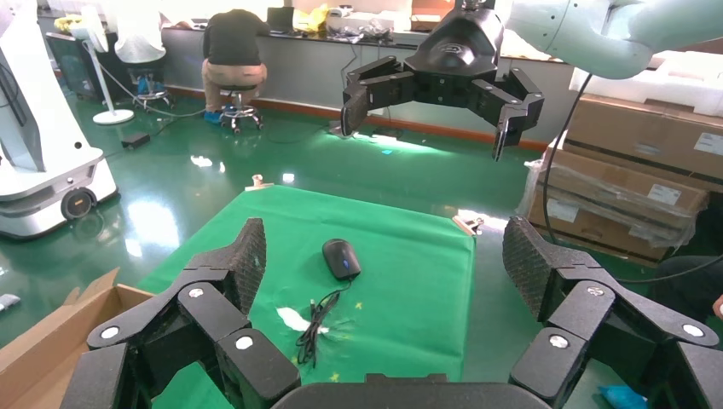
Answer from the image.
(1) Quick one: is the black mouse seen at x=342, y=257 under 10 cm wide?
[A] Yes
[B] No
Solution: A
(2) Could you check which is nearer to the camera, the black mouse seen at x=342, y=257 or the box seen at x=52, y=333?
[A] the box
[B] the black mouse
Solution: A
